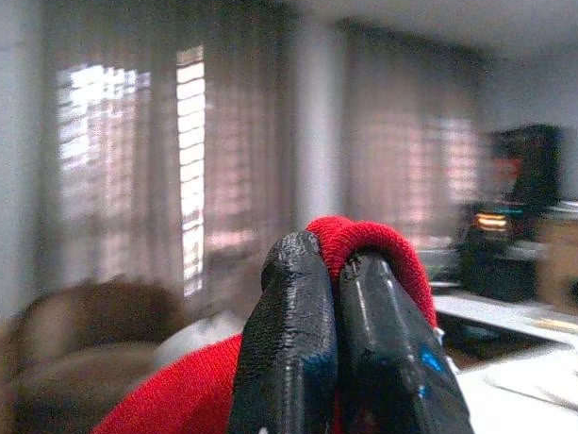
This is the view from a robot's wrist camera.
The range from the camera to the surface at column 341, row 239 is 3 in.
The surface at column 273, row 271 has a depth from the camera of 3 in.
The camera sees the surface at column 553, row 410 at a depth of 26 in.
Looking at the surface at column 281, row 320 and the surface at column 331, row 228, what sits nearer the lens is the surface at column 281, row 320.
The depth of the surface at column 322, row 288 is 3 in.
Measured from the camera, the surface at column 382, row 256 is 3 in away.
The surface at column 273, row 271 lies at a distance from the surface at column 553, row 410 of about 31 in.
